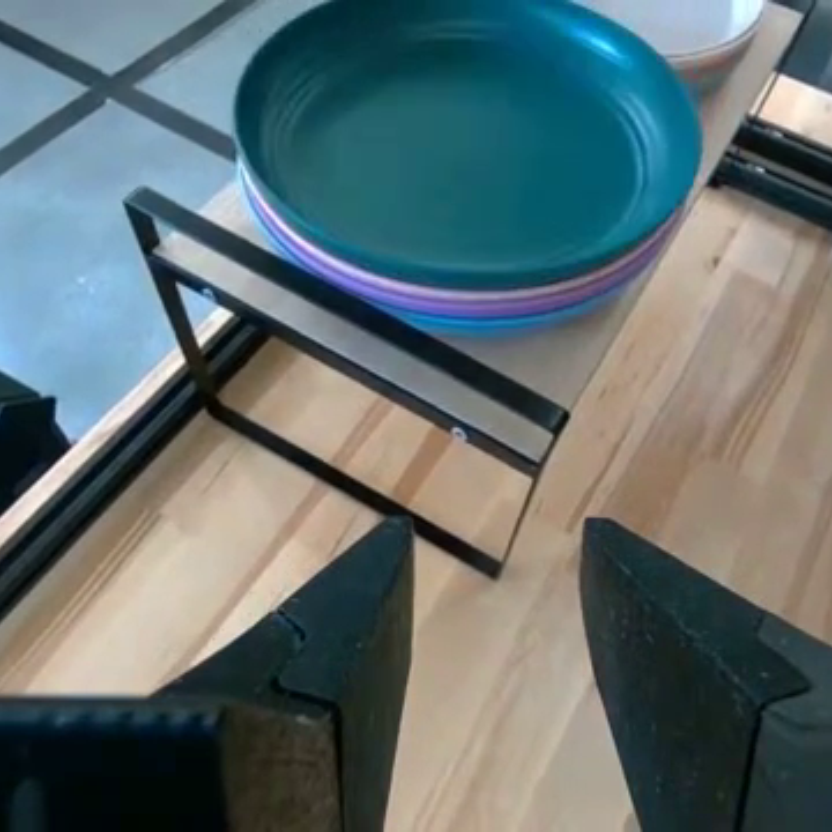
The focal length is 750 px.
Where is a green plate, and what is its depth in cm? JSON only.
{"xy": [468, 130], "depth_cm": 33.7}
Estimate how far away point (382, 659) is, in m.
0.07
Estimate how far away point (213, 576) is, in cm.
40.9
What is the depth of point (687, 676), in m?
0.07
